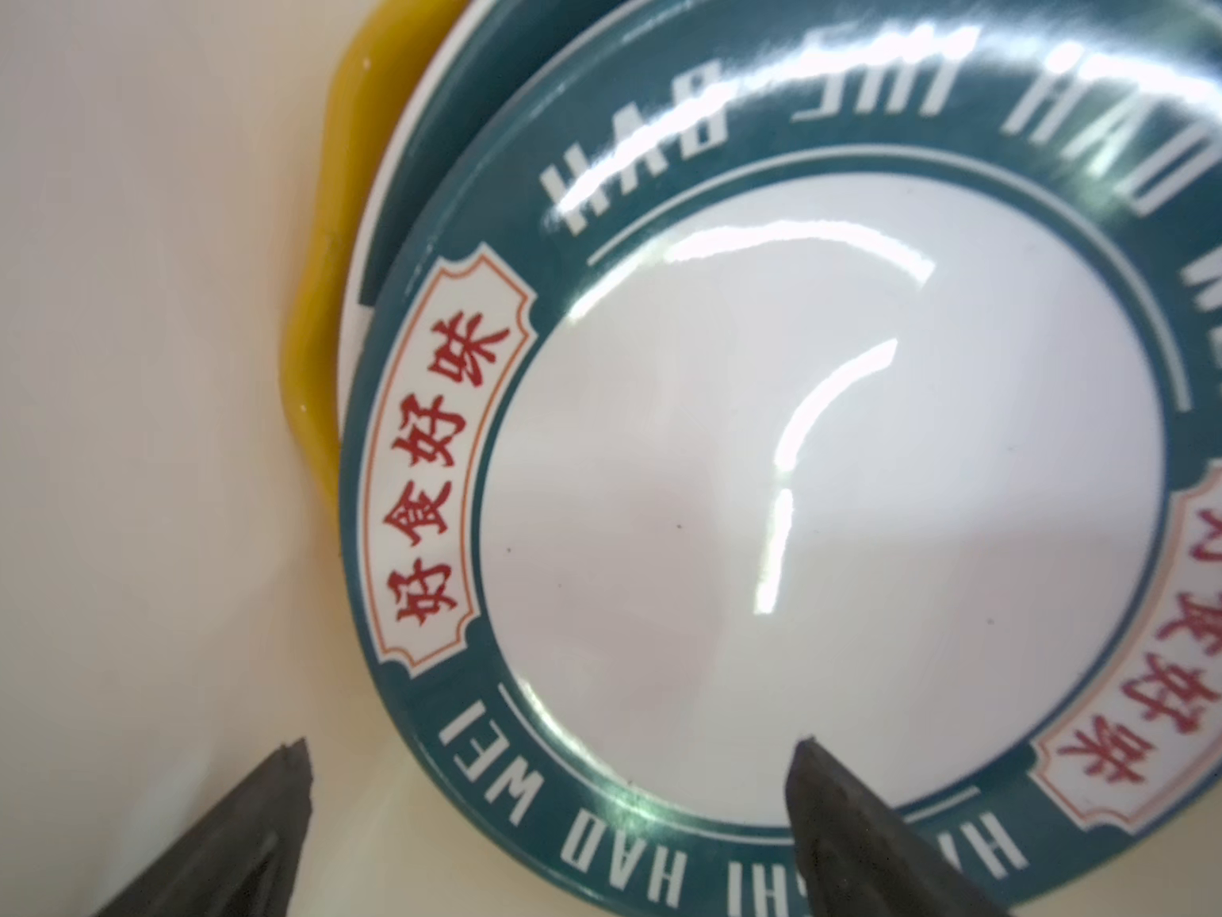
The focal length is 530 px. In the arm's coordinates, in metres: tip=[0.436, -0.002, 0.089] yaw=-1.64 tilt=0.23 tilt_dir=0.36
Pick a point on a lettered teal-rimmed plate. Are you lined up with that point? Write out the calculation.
Lettered teal-rimmed plate: at (821, 493)
Where the gripper would land: (559, 675)
Offset right in the picture ~ 0.053 m
Offset up in the picture ~ 0.041 m
Picture right, in the arm's axes = (cos(yaw), sin(yaw)) = (cos(-1.64), sin(-1.64)) = (-0.069, -0.998)
Picture up, in the arm's axes = (-sin(yaw), cos(yaw)) = (0.998, -0.069)
Move = offset right * picture right + offset up * picture up = 0.053 * (-0.069, -0.998) + 0.041 * (0.998, -0.069) = (0.037, -0.056) m
New position = tip + move = (0.436, -0.002) + (0.037, -0.056) = (0.473, -0.058) m
Distance to move = sqrt(0.037**2 + (-0.056)**2) = 0.067 m
Lined up (within 0.02 m)? 0.067 >= 0.02, so no
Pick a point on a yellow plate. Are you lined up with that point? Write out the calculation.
Yellow plate: at (321, 331)
Where the gripper would land: (559, 675)
Offset right in the picture ~ -0.043 m
Offset up in the picture ~ 0.071 m
Picture right, in the arm's axes = (cos(yaw), sin(yaw)) = (cos(-1.64), sin(-1.64)) = (-0.069, -0.998)
Picture up, in the arm's axes = (-sin(yaw), cos(yaw)) = (0.998, -0.069)
Move = offset right * picture right + offset up * picture up = -0.043 * (-0.069, -0.998) + 0.071 * (0.998, -0.069) = (0.074, 0.038) m
New position = tip + move = (0.436, -0.002) + (0.074, 0.038) = (0.510, 0.036) m
Distance to move = sqrt(0.074**2 + 0.038**2) = 0.083 m
Lined up (within 0.02 m)? 0.083 >= 0.02, so no
